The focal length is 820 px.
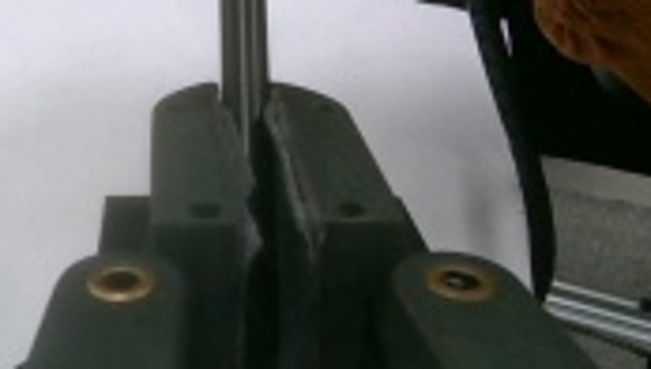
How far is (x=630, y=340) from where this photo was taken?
53.24 inches

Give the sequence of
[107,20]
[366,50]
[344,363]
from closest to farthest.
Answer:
[344,363], [107,20], [366,50]

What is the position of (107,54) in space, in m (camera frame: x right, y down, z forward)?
(-0.112, -0.066, 0.404)

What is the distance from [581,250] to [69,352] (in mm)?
1534

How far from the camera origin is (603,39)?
0.330 metres

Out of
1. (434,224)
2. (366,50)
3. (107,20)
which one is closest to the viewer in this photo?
(434,224)

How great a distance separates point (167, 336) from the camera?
0.064 m

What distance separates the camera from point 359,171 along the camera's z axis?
0.089m

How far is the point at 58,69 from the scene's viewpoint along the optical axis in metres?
0.382

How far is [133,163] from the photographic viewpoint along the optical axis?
1.101 ft

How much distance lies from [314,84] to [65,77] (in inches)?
5.06

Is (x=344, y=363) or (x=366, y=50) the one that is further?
(x=366, y=50)

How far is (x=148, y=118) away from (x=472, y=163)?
0.497ft

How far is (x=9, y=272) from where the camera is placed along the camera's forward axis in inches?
10.61

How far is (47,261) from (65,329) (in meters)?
0.229

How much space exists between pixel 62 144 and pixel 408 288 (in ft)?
0.947

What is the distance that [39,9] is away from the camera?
1.404 ft

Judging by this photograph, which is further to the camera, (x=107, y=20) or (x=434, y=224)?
(x=107, y=20)

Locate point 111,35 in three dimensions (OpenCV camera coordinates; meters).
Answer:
(-0.115, -0.079, 0.422)

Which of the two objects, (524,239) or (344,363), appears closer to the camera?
(344,363)

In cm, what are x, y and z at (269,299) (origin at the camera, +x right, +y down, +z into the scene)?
(-0.6, 1.2, 8.7)

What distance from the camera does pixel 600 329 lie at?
1.357 meters
